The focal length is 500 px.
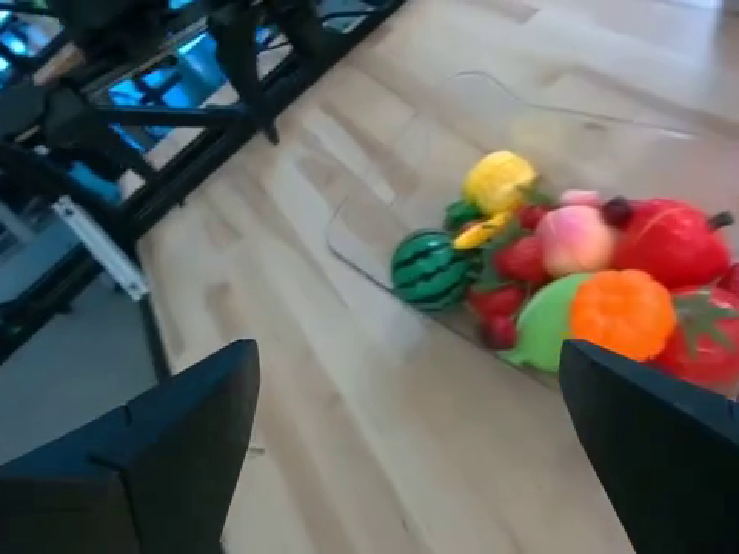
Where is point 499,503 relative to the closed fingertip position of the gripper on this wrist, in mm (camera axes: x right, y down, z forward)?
(68, 122, 199)

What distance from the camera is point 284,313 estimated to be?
48.1cm

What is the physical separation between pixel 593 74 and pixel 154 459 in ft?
1.611

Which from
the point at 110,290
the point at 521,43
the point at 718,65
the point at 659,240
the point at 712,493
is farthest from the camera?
the point at 110,290

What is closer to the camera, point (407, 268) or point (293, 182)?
point (407, 268)

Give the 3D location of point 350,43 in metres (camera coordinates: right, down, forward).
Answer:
(-0.026, -0.315, 0.676)

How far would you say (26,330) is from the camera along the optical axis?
71.5 centimetres

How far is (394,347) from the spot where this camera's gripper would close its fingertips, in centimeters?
29.5

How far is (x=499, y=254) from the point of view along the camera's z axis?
13.38 inches

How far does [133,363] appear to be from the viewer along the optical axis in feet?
1.854

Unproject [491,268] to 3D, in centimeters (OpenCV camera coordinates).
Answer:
(8.4, -0.6, 34.4)

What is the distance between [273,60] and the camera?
29.02 inches

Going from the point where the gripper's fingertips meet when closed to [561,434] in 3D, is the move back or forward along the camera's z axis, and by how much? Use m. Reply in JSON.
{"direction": "forward", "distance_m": 0.202}

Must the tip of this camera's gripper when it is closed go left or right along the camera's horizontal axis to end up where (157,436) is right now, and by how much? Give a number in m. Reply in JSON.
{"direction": "left", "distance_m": 0.039}

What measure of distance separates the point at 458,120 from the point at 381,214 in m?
0.124

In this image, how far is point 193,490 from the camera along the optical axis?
0.244 ft

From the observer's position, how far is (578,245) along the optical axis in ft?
1.060

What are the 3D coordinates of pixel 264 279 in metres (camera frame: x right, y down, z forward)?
(-0.108, 0.002, 0.521)

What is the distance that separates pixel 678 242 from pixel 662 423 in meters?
0.252

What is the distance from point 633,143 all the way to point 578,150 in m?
0.042

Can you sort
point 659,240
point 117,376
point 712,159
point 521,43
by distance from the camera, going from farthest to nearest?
point 117,376, point 521,43, point 712,159, point 659,240

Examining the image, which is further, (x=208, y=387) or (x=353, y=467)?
(x=353, y=467)

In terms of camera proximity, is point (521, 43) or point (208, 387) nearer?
point (208, 387)

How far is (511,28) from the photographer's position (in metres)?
0.535

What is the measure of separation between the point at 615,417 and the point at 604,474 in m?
0.013

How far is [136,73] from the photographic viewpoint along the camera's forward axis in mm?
330

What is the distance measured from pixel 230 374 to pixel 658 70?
465 mm
